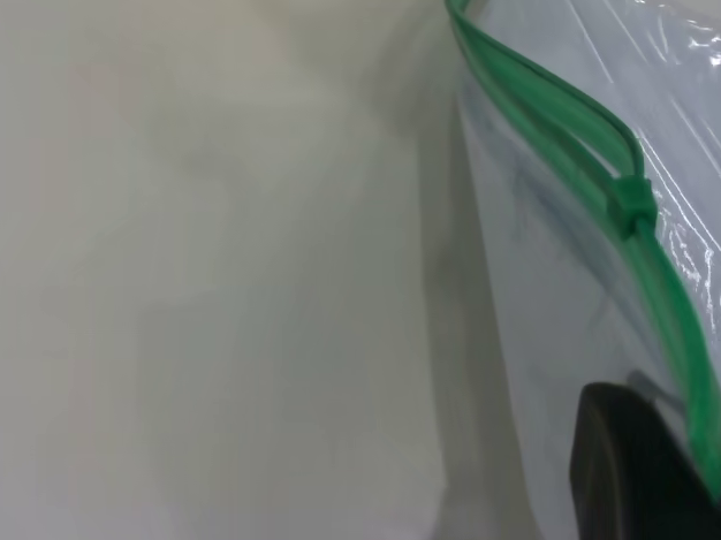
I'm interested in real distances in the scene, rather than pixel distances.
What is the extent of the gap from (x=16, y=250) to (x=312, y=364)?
142 mm

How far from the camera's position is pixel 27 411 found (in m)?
0.285

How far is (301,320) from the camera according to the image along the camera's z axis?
296 millimetres

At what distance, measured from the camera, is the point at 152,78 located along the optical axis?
352 millimetres

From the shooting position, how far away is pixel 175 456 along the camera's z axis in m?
0.276

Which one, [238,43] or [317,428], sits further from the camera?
[238,43]

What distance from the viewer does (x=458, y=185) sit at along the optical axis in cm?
31.8

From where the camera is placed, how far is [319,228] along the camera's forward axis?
1.030ft

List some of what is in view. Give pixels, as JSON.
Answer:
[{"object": "slider", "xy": [631, 203]}]

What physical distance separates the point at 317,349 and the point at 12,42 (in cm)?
22.9

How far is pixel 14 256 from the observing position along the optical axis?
31.5 cm

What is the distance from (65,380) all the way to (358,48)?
8.07 inches

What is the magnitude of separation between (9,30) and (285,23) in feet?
0.462

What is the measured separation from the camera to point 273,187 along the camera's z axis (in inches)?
12.76

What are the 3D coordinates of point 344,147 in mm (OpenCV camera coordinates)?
(-7, -57, 330)

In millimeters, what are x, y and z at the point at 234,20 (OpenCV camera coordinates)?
(-64, -128, 365)
